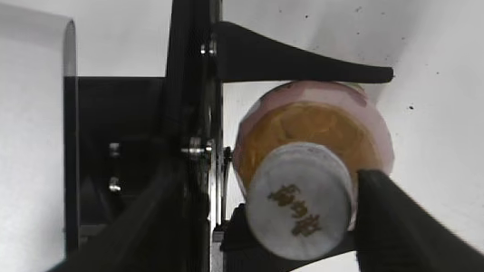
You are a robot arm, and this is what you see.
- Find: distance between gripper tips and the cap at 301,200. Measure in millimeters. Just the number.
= 10
